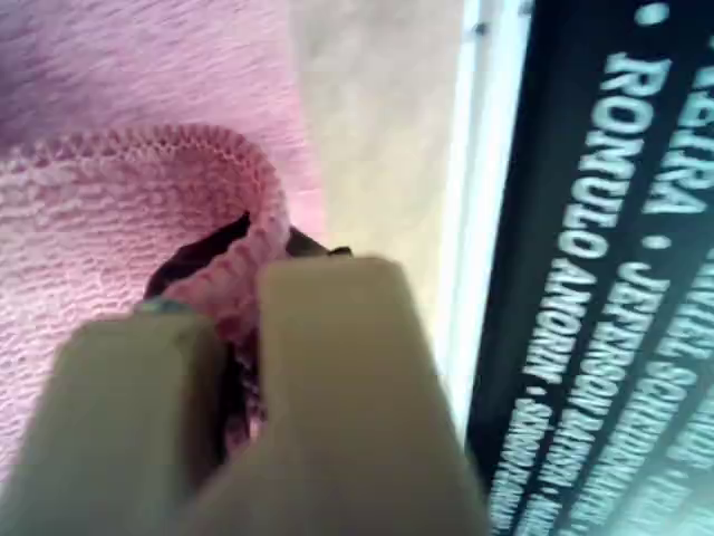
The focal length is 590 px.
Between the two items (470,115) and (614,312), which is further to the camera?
(614,312)

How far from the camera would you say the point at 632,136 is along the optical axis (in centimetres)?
34.6

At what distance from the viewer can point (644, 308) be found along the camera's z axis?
16.72 inches

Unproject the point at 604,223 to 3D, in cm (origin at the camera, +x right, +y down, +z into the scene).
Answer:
(18.4, -3.6, 39.5)

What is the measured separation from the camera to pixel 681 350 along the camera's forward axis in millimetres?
431

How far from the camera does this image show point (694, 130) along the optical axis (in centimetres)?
32.5

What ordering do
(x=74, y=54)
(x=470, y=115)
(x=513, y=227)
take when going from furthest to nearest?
(x=513, y=227)
(x=470, y=115)
(x=74, y=54)

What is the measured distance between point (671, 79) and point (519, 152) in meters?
0.099

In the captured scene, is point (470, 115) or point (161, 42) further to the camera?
point (470, 115)

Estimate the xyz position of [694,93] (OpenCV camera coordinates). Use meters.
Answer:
(0.195, -0.099, 0.313)

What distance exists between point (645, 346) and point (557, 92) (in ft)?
0.717

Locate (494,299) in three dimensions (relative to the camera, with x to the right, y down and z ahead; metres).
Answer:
(0.139, 0.019, 0.500)

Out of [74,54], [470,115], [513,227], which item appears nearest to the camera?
[74,54]

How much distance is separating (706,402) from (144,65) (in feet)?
1.599

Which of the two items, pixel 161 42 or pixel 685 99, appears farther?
pixel 685 99

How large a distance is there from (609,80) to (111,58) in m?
0.305

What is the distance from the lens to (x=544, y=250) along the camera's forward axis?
17.24 inches

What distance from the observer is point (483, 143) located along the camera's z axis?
0.318 metres

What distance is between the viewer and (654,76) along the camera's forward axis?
0.318m

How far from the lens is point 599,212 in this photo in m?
0.391

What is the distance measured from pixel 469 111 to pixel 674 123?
0.126 meters

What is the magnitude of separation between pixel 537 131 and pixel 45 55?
332 millimetres

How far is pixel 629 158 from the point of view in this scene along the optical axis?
13.98 inches
